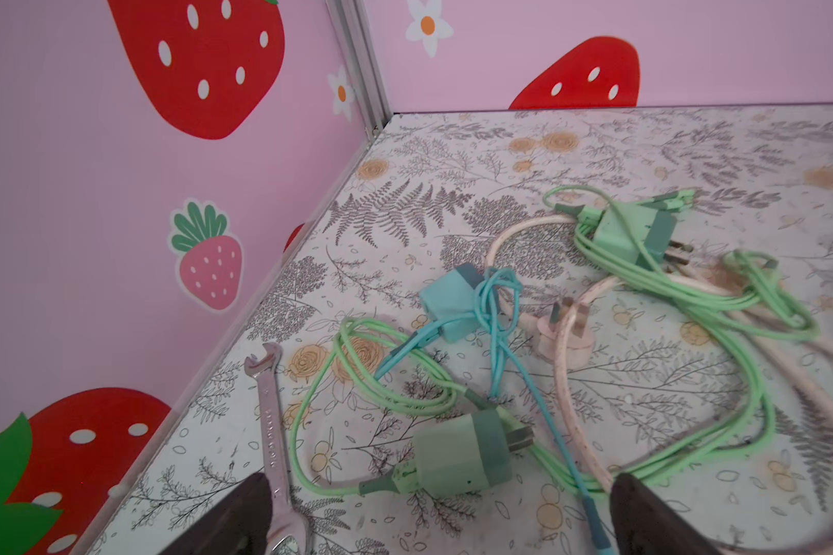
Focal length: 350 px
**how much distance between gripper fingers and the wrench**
173 mm

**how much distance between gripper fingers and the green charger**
79 mm

